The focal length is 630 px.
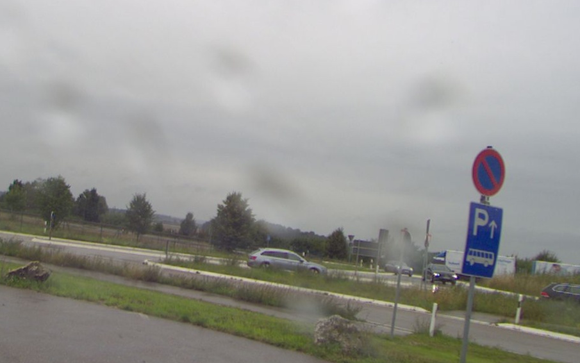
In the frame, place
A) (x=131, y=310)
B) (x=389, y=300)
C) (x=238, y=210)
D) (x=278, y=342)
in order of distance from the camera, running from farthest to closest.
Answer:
(x=238, y=210) → (x=389, y=300) → (x=131, y=310) → (x=278, y=342)

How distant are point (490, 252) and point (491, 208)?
0.54 metres

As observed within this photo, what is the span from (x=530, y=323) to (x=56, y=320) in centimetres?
2240

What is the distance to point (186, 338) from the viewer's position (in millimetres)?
7937

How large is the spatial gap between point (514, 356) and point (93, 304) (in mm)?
13205

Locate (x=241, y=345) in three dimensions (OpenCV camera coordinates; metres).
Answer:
(-0.63, 2.03, 8.09)

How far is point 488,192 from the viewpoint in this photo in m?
8.72

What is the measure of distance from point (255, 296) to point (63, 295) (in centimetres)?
1303

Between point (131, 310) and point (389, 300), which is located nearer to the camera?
point (131, 310)

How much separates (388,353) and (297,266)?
29.3 metres

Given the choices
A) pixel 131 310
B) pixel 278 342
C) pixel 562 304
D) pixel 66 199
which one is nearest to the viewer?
pixel 278 342

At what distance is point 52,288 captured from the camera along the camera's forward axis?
10.6m

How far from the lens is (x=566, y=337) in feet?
81.1

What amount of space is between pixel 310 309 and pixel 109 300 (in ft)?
42.4

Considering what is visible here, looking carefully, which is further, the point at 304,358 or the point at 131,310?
the point at 131,310

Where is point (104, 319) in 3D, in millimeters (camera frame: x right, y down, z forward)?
(-2567, 1843, 8430)

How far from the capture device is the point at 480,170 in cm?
863

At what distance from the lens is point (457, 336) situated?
20.8 meters

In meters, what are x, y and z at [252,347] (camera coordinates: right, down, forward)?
(-0.48, 2.05, 8.08)

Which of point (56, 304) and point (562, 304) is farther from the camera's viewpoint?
point (562, 304)

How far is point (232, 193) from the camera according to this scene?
5890cm

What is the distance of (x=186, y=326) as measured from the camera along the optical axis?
8990mm

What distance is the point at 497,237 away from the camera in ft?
28.6
